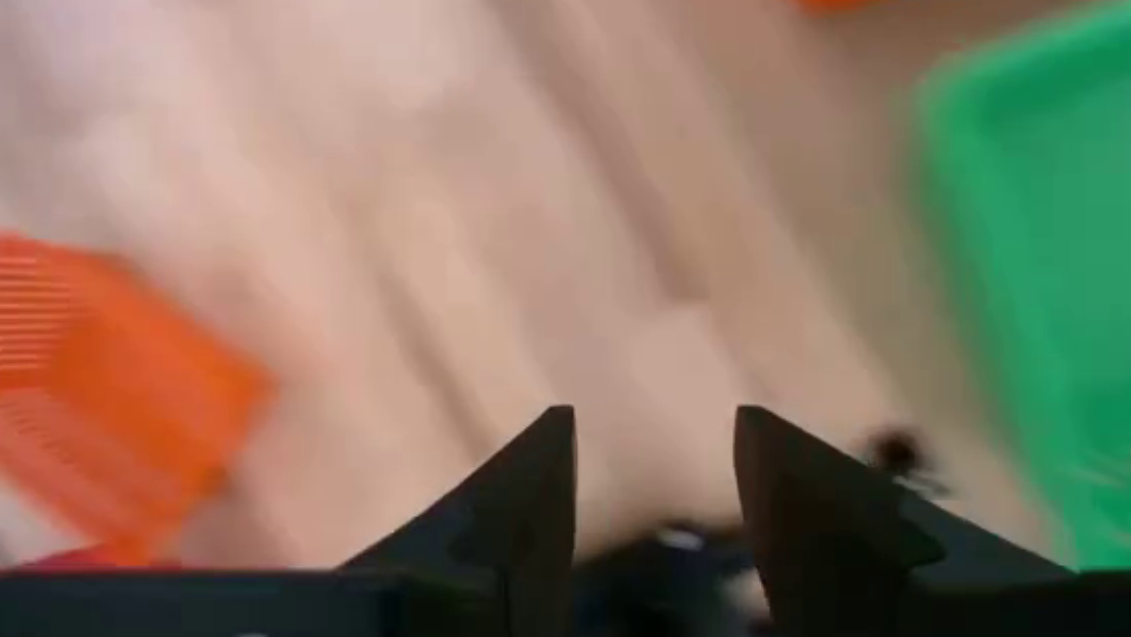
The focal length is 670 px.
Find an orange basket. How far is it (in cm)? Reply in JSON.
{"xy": [105, 401], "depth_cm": 38.0}
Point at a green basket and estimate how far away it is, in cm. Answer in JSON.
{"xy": [1093, 119], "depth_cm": 31.0}
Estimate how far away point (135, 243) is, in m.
0.369
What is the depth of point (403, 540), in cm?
6.3
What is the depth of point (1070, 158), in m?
0.313
